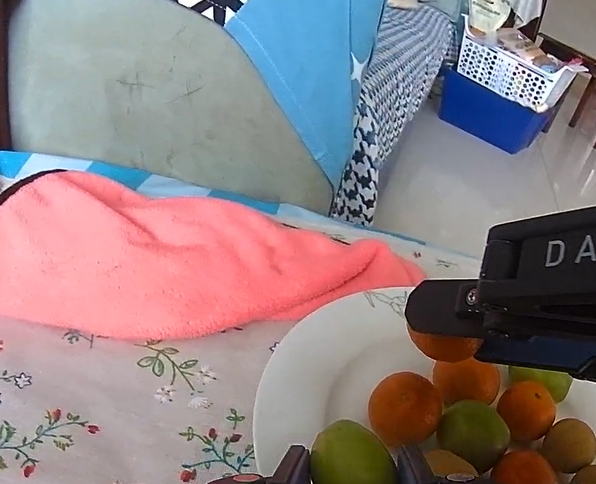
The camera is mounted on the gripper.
Q1. Need the farther of point (517, 77) and point (39, 237) from the camera.
A1. Point (517, 77).

Q2. Is point (406, 188) nearer to the camera than point (527, 39), or the other way round?
A2. Point (406, 188).

Q3. Estimate how far point (338, 453) lies from point (39, 237) in the physical scene.
A3. 20.6 centimeters.

Q4. Is the distance from the camera to point (438, 29) greater than the distance to point (398, 202)?
A4. Yes.

Q5. camera to point (338, 453) distance pls
A5. 12.6 centimeters.

Q6. distance point (406, 188) and point (398, 202)
A6. 8.4 centimeters.

